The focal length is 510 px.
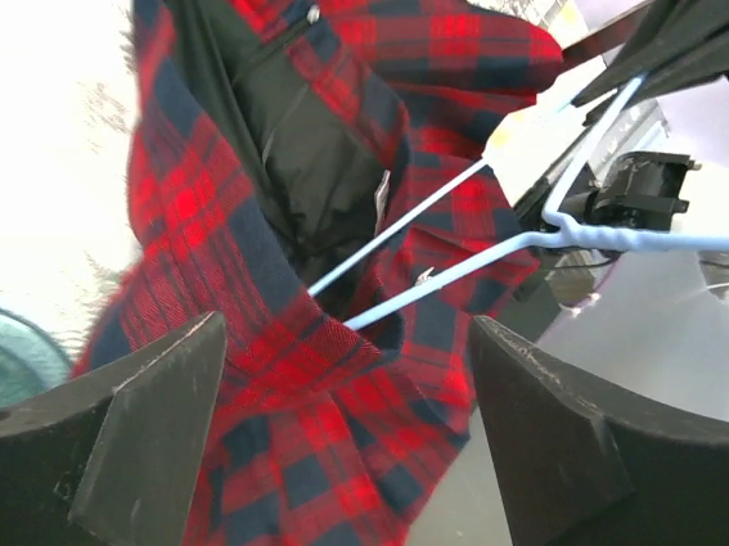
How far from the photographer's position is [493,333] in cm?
12.8

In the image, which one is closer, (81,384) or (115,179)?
(81,384)

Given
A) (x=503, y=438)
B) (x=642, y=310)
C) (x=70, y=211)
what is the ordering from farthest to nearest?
(x=642, y=310), (x=70, y=211), (x=503, y=438)

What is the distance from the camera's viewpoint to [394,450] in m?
0.43

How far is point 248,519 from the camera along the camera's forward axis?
0.35 m

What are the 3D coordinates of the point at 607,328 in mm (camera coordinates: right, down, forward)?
(297, 67, 622)

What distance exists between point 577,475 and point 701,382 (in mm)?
790

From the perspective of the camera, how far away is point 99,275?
342 millimetres

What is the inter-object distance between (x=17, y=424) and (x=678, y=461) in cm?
8.2

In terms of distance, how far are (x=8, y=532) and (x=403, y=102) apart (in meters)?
0.39

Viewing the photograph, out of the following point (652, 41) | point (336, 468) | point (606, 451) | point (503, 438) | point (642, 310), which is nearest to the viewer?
point (606, 451)

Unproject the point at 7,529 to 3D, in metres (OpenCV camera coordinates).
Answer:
(-0.044, 0.031, 0.060)

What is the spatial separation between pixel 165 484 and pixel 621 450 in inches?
3.38

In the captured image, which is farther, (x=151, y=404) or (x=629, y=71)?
(x=629, y=71)

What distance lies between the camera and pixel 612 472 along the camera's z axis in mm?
69

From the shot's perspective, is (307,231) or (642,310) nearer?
(307,231)

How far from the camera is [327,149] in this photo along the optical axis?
0.40m

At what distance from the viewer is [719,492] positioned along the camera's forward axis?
0.171 feet

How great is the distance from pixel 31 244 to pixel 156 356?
0.922 ft

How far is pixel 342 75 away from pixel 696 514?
1.263 ft

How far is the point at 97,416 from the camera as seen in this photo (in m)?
0.08

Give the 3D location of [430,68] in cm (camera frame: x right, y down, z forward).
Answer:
(5.4, -16.8, 41.1)

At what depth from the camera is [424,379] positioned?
0.41m
